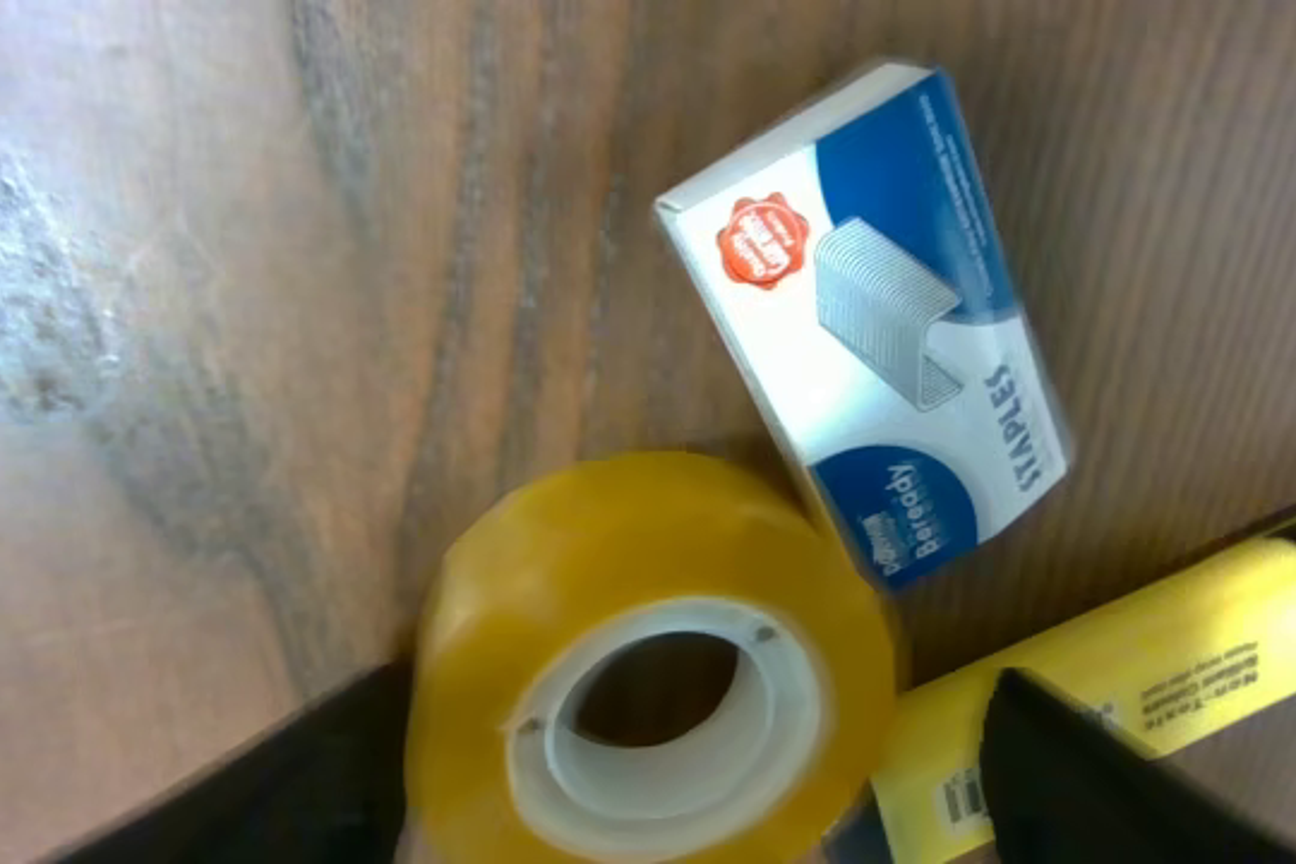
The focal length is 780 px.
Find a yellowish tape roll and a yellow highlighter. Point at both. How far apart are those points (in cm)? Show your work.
Yellowish tape roll: at (646, 548), depth ≈ 7.9 cm
Yellow highlighter: at (1179, 658), depth ≈ 11.1 cm
Difference in the image plane ≈ 7.7 cm
Depth difference = 11.1 - 7.9 = 3.2 cm
Total distance = sqrt(difference in the image plane^2 + depth difference^2) = sqrt(7.7^2 + 3.2^2) = 8.3 cm
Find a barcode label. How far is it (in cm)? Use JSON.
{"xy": [961, 795], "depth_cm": 10.7}
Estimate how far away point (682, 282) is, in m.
0.088
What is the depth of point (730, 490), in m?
0.086
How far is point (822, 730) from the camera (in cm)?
9.0
